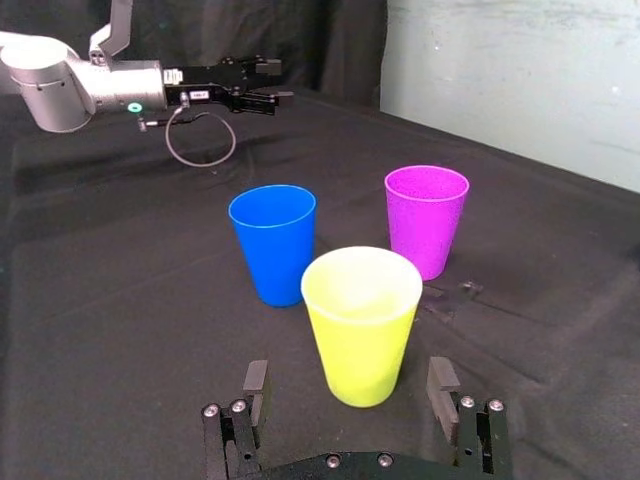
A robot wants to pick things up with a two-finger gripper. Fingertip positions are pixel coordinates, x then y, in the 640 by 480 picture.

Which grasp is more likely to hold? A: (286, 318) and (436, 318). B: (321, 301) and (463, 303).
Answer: A

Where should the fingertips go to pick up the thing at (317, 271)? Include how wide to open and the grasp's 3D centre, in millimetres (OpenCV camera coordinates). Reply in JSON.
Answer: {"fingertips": [[287, 318], [436, 321]], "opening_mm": 84, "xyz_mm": [21, 41, 222]}

